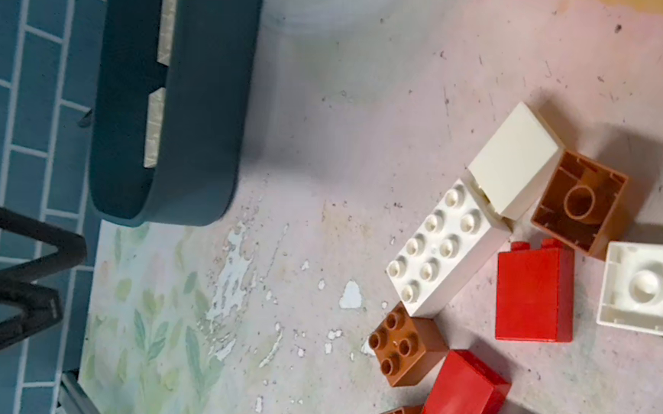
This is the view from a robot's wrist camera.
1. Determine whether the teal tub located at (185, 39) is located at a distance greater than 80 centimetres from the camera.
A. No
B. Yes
A
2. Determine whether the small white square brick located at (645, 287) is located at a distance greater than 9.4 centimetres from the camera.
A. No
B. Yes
B
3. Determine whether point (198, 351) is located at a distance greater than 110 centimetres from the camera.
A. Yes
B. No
B
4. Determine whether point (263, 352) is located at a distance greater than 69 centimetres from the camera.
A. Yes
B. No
B
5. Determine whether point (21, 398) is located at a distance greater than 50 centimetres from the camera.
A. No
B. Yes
B
